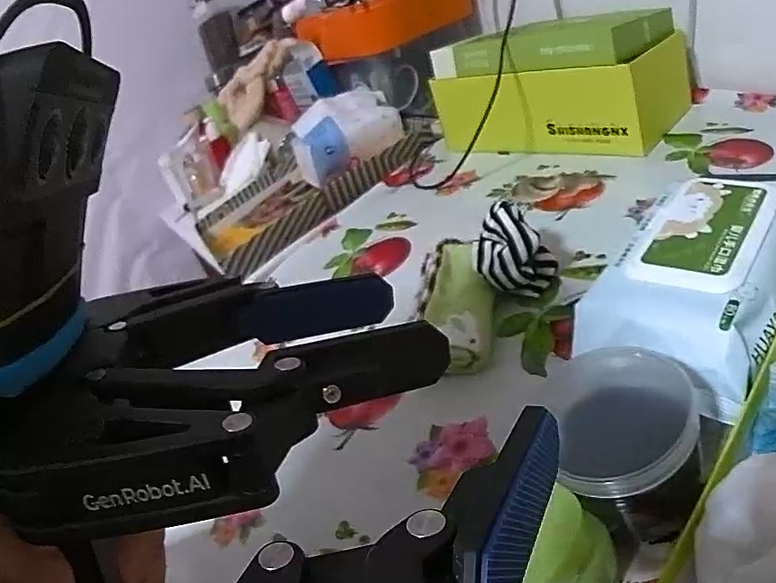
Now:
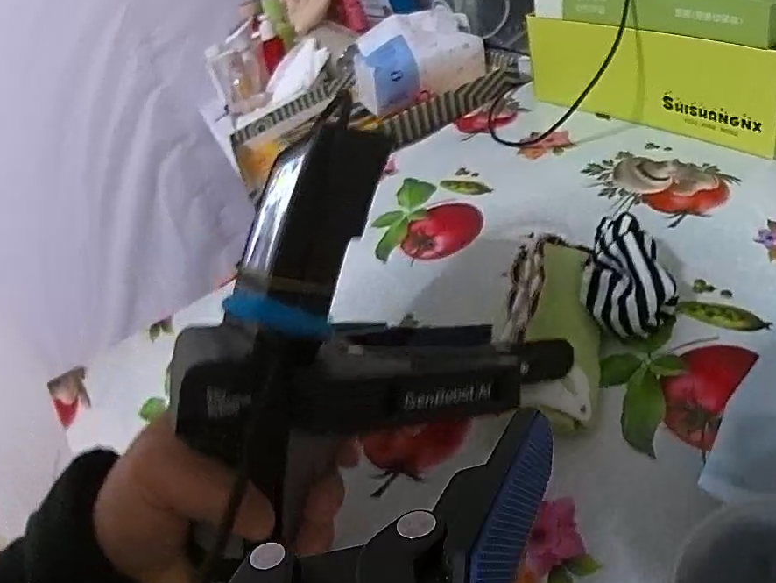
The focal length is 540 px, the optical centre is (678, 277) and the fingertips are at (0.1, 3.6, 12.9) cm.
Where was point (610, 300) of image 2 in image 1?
[492, 258]
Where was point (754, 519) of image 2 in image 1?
[606, 385]
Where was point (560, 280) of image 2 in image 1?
[464, 263]
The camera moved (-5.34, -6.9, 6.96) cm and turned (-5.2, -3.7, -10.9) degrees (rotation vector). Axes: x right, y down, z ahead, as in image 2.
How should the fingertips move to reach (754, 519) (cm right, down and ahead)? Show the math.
In image 1: (606, 385)
Lens distortion: too large to triangulate
Estimated depth ≈ 16.6 cm
Right of the camera ≈ 2.5 cm
Down from the camera ≈ 8.1 cm
From the fingertips = (right, down, depth) − fingertips = (2.5, 8.1, 16.6) − (0.1, 3.6, 12.9) = (2.4, 4.5, 3.7) cm
Is that point where the fingertips would close? no
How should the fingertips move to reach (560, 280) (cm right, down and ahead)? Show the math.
In image 1: (464, 263)
Lens distortion: small
With the camera's turn undone = (464, 263) rotated by (5.2, 3.7, 10.9) degrees = (512, 178)
Disparity in y = 178 − 280 = -102 px
Pixels from centre = 178 − 277 = -99 px
Depth = (focal length × move down − pixels from centre × move ahead) / disparity = (540 × (-6.9) − (-99) × 6.96) / (-102) = (-3726 − (-689.04)) / (-102) = -3036.96 / (-102) = 29.8 cm
Right of the camera = (x − centre x) × depth / focal length = (560 − 678) × 29.8 / 540 = -6.5 cm
Down from the camera = (y − centre y) × depth / focal length = (280 − 277) × 29.8 / 540 = 0.2 cm
From the fingertips = (right, down, depth) − fingertips = (-6.5, 0.2, 29.8) − (0.1, 3.6, 12.9) = (-6.6, -3.4, 16.9) cm
Is that point where the fingertips would close? no
